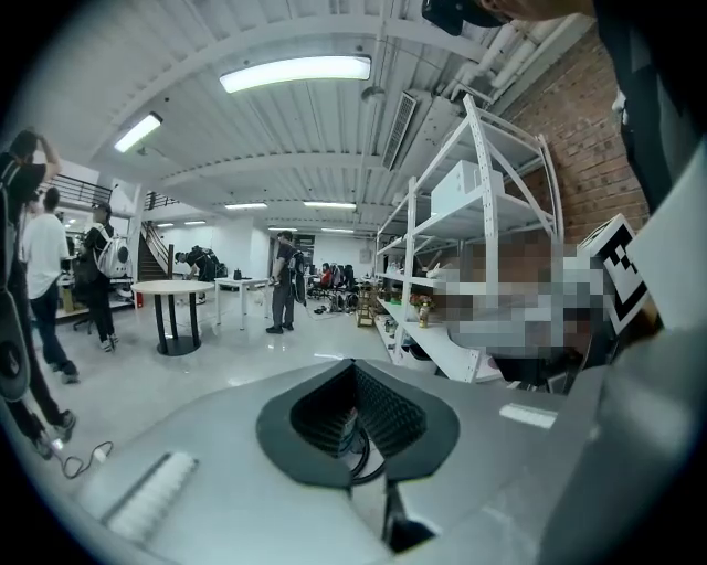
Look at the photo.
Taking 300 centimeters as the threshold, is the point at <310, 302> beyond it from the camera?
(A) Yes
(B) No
A
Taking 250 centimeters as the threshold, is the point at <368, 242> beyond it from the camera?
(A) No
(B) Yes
B
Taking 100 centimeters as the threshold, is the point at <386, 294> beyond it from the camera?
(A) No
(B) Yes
B
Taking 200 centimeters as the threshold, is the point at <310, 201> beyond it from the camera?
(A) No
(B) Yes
B
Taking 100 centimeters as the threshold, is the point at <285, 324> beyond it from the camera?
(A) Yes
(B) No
A
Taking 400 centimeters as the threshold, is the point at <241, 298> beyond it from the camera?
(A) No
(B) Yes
A
